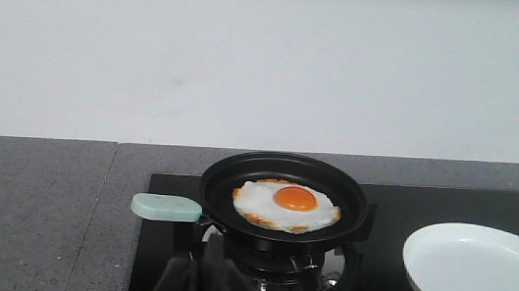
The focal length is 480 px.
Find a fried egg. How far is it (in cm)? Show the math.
Location: (274, 204)
Endpoints: (233, 196), (340, 216)
Apparent size = √((340 − 233)² + (216 − 196)²) = 109 px
Real size ≈ 10.6 cm
Depth = focal length × real size / apparent size = 480 × 10.6 / 109 = 46.7 cm
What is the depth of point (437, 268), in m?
0.50
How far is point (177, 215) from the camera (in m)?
0.41
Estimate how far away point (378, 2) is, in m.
0.65
